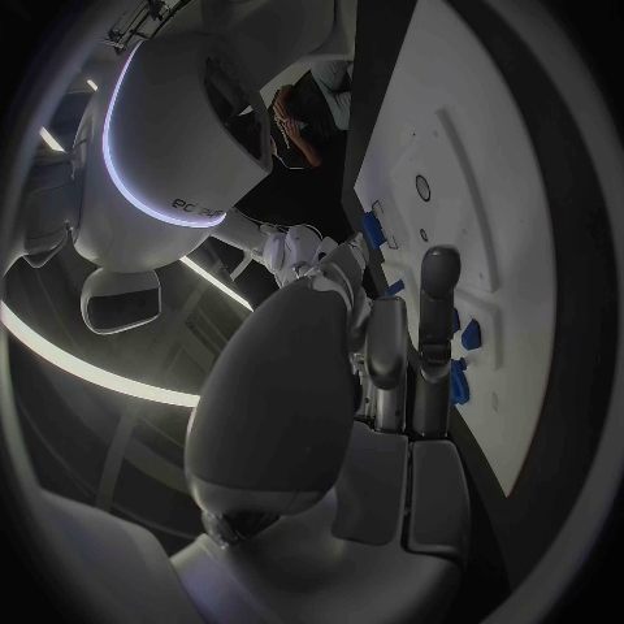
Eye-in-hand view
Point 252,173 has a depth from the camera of twenty-two centimetres.
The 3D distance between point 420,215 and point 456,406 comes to twenty-seven centimetres.
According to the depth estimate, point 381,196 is twenty-three centimetres from the camera.
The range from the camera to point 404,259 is twenty-eight centimetres.
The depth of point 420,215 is sixteen centimetres.
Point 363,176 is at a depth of twenty-nine centimetres.
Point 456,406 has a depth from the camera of twenty-four centimetres.
